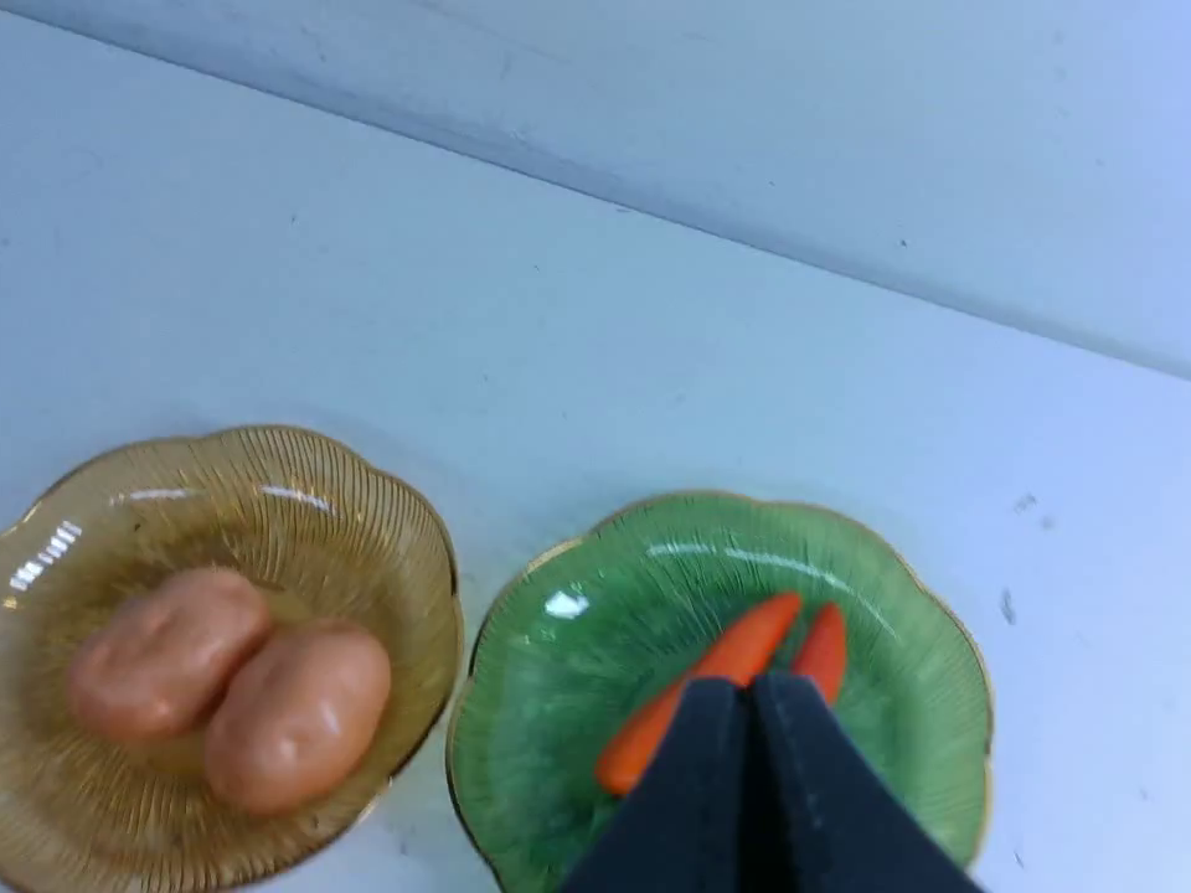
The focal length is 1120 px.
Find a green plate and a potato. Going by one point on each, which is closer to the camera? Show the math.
Green plate: at (617, 609), depth ≈ 58.2 cm
Potato: at (154, 665), depth ≈ 50.1 cm
Compare the depths: 50.1 < 58.2
Answer: potato
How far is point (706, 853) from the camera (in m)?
0.081
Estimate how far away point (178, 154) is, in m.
0.775
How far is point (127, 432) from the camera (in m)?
0.649
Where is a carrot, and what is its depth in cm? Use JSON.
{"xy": [738, 655], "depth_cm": 54.7}
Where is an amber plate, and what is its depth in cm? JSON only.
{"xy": [82, 814], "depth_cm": 51.5}
